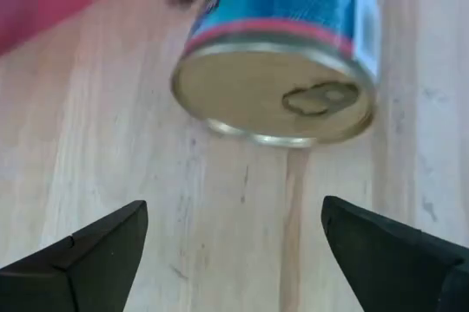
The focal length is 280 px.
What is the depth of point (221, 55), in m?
0.096
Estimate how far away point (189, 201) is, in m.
0.159
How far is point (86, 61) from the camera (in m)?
0.180
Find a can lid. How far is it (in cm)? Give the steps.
Location: (283, 94)
Opposite edges: (172, 86), (372, 101)
Span in pixels = sqrt((372 - 172)^2 + (101 - 86)^2) = 201 px
Physical span ≈ 7.8 cm
Distance = focal length * physical span / span in pixels = 280 * 7.8 / 201 = 10.9 cm
